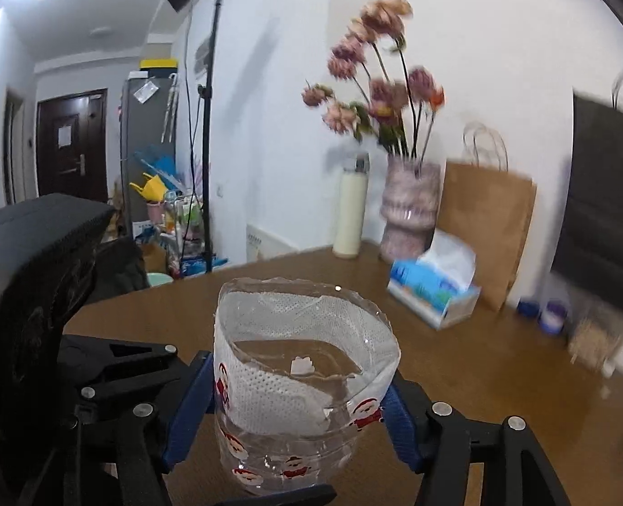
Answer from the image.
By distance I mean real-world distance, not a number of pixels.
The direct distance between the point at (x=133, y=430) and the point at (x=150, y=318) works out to 33.7 cm.
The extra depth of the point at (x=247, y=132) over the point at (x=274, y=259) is 64.5 cm.
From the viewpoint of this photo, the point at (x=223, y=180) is 150.9 cm away.
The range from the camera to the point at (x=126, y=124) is 189.3 cm.
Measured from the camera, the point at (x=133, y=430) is 5.4 cm away.
